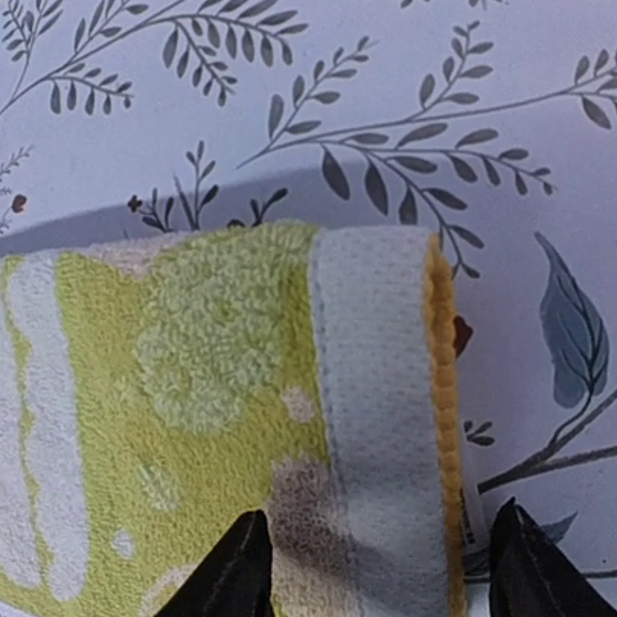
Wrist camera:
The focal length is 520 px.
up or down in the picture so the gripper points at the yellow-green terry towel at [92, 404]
Up

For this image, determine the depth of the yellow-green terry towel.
10.6 cm

